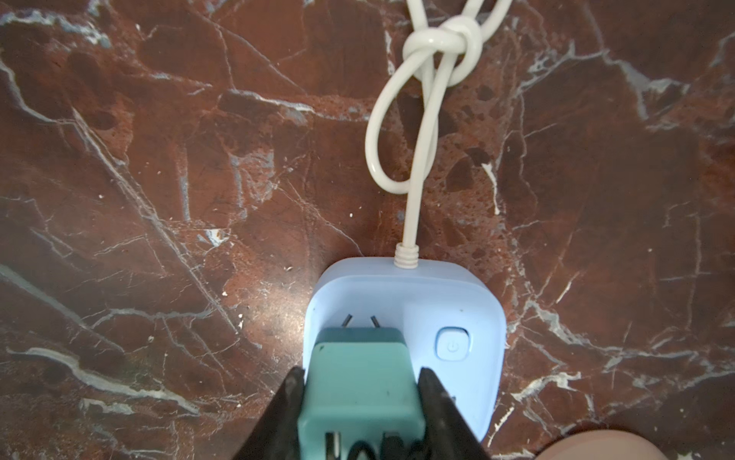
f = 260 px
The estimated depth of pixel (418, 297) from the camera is 120 mm.
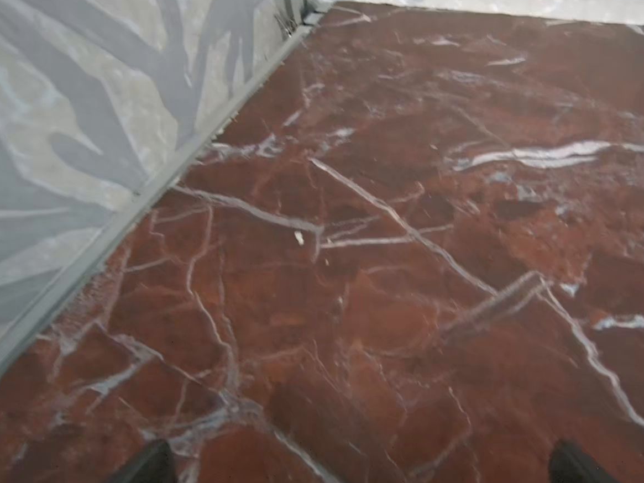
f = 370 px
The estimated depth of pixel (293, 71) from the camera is 322 mm.
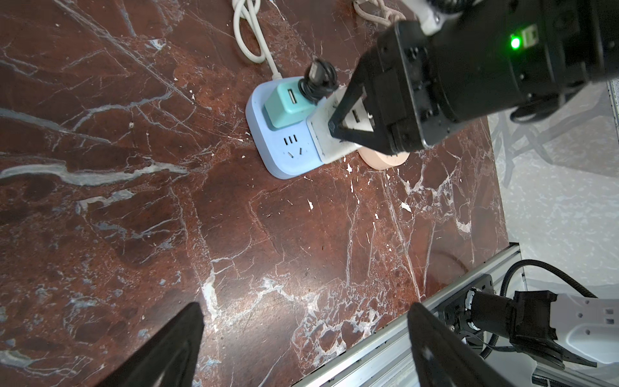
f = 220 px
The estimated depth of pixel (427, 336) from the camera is 83 mm.
